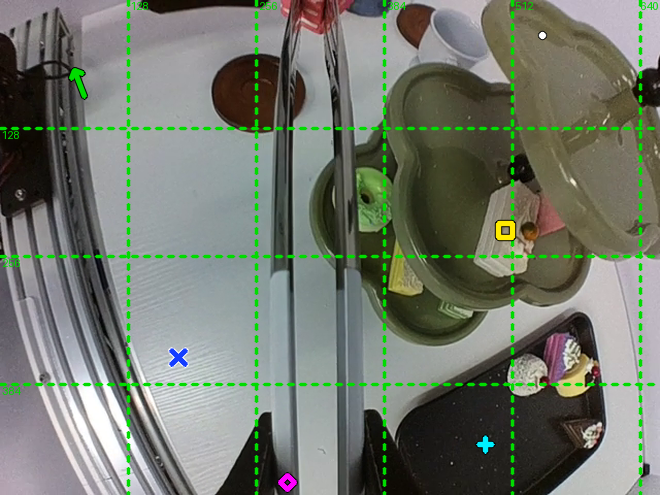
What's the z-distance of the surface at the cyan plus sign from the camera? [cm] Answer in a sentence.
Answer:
The distance from the camera to the surface at the cyan plus sign is 36.6 cm.
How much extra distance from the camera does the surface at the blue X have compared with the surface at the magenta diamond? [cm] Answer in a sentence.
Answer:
From the camera, the surface at the blue X is more distant than the surface at the magenta diamond by 25.5 cm.
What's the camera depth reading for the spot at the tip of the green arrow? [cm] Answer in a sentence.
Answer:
In this image, the depth of the spot at the tip of the green arrow is roughly 34.3 cm.
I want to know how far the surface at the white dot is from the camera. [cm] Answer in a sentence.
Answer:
Measured from the camera, the surface at the white dot is 16.9 cm away.
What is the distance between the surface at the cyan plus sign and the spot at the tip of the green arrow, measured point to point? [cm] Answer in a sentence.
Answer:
The distance separating the surface at the cyan plus sign and the spot at the tip of the green arrow is roughly 71.1 cm.
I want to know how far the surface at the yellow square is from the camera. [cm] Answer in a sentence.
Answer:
The range from the camera to the surface at the yellow square is 22.5 cm.
